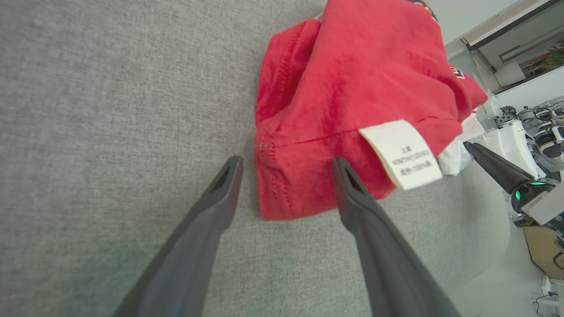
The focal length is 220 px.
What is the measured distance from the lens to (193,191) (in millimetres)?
107

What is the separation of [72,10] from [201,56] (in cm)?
6.0

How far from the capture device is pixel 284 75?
0.124 metres

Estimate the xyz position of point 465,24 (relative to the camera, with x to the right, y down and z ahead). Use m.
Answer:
(0.762, -0.557, 0.878)

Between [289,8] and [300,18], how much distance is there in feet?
0.041

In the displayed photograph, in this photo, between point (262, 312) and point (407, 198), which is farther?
point (407, 198)

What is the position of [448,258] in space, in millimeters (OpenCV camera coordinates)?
(185, 111, 245)

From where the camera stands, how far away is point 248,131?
130 millimetres

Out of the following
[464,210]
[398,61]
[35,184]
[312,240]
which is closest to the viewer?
[35,184]

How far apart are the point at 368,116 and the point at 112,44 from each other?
127 mm

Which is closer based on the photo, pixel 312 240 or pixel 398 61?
pixel 312 240

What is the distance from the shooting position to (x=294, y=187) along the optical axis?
0.352ft

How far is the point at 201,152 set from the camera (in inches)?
4.42

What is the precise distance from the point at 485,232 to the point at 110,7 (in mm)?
495

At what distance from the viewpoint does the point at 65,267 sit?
0.078 metres

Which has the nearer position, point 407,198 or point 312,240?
point 312,240

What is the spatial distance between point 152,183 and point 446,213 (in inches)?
11.80

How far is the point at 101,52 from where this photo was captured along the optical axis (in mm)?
96

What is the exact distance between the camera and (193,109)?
0.375 ft

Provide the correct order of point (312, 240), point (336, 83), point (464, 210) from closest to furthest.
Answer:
point (336, 83) < point (312, 240) < point (464, 210)

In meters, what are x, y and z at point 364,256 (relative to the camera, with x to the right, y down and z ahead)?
(0.026, 0.031, 0.071)

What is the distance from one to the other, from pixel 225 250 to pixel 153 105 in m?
0.079

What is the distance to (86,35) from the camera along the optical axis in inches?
3.73
